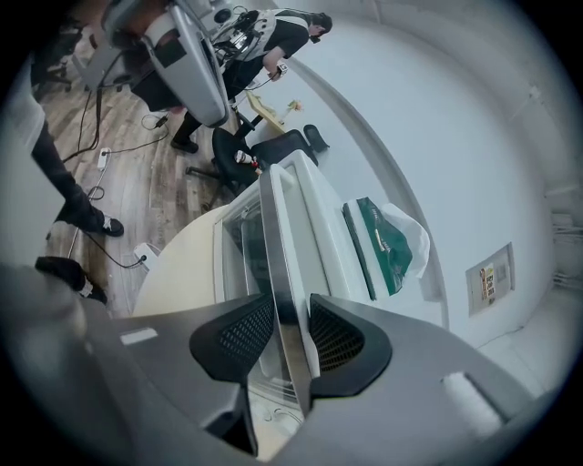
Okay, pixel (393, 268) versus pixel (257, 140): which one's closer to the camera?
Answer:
Pixel (393, 268)
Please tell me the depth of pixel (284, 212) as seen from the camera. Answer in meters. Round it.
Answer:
Roughly 0.13 m
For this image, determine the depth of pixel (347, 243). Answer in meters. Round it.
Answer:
Roughly 0.17 m
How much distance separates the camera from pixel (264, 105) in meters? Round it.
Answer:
Roughly 1.22 m
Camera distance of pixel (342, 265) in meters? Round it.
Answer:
Roughly 0.12 m
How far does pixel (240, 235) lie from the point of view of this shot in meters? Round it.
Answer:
Roughly 0.28 m
